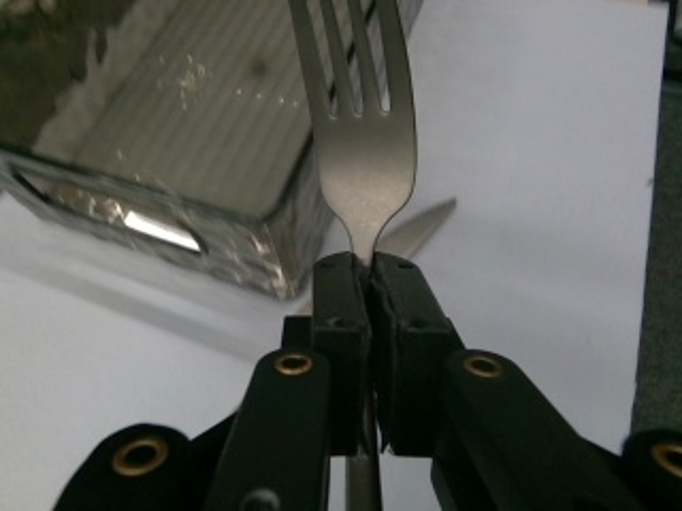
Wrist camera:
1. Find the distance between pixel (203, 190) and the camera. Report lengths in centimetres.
23.3
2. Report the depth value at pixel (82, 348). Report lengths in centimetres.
20.1
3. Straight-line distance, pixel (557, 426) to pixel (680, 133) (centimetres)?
116.0
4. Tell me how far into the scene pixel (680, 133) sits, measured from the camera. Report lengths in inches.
38.4
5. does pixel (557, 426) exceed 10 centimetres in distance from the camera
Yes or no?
No
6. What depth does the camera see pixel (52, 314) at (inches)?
8.2
